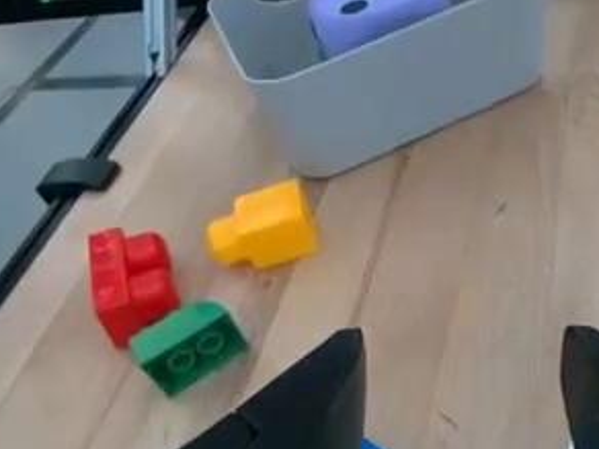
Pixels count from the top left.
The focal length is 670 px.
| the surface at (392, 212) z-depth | 38.3 centimetres. |
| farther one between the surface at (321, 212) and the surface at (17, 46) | The surface at (17, 46). |
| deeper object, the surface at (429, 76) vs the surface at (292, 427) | The surface at (429, 76). |
